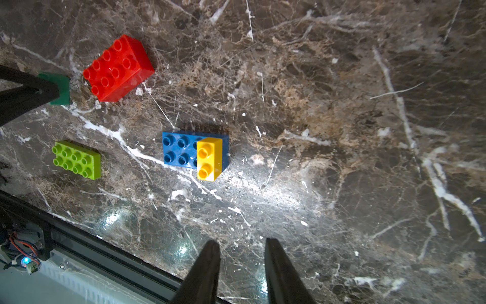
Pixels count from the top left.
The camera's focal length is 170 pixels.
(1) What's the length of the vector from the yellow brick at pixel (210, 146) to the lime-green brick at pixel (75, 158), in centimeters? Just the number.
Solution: 20.3
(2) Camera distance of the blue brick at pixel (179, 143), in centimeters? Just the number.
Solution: 16.5
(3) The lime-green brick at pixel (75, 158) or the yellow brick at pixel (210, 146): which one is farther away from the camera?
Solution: lime-green brick
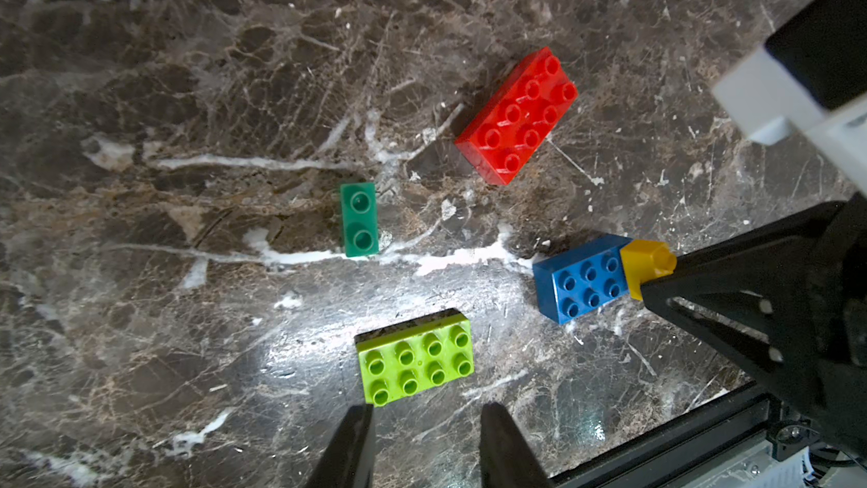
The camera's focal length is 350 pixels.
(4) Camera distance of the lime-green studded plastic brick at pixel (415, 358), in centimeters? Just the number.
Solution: 18.3
